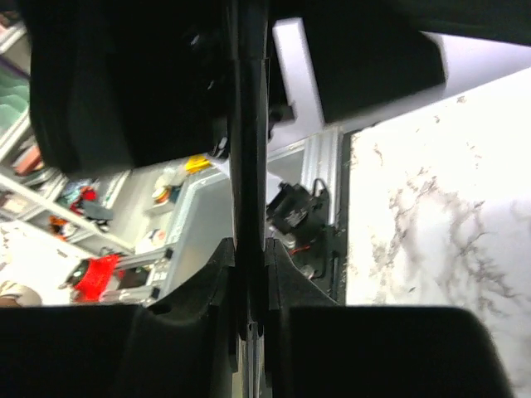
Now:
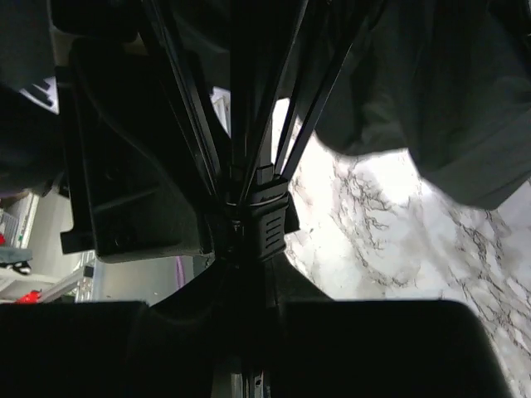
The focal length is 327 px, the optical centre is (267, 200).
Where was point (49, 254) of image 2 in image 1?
[124, 218]
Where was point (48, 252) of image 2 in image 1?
[124, 216]
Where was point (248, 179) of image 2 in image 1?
moved
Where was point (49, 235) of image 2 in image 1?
[127, 204]
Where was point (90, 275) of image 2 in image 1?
[169, 257]
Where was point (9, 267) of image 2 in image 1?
[93, 222]
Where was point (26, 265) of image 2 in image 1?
[105, 224]
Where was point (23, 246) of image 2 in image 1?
[108, 207]
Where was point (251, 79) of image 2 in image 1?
moved
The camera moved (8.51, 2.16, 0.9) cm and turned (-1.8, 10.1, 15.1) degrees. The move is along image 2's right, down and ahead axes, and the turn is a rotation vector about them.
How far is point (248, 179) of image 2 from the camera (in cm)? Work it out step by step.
Match in image 1: it moved, so can't triangulate
Estimated depth ~ 9.8 cm
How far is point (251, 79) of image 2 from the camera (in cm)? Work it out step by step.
Match in image 1: it moved, so can't triangulate
Estimated depth ~ 8.7 cm
